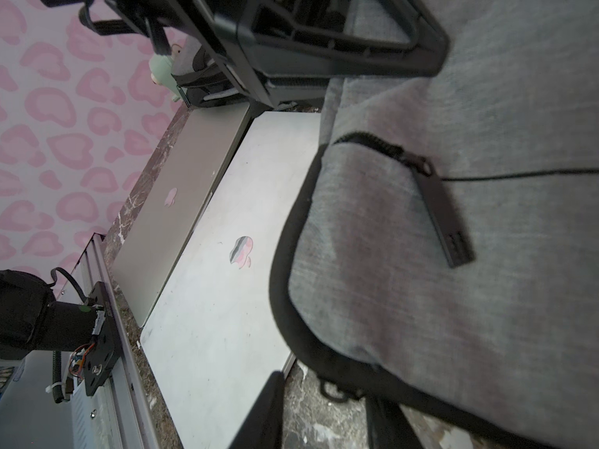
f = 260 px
Could you tell me how far to the left or right the small zip slider @ (x=446, y=220) is from the fingers (centimeters)? Answer: right: 4.1
Before grasping, in my camera's picture, do I need to go up or down to point straight at the small zip slider @ (x=446, y=220)? Answer: up
In the direction the gripper is pointing, how far off is the small zip slider @ (x=446, y=220) (centimeters)? Number only. Answer: 1.9
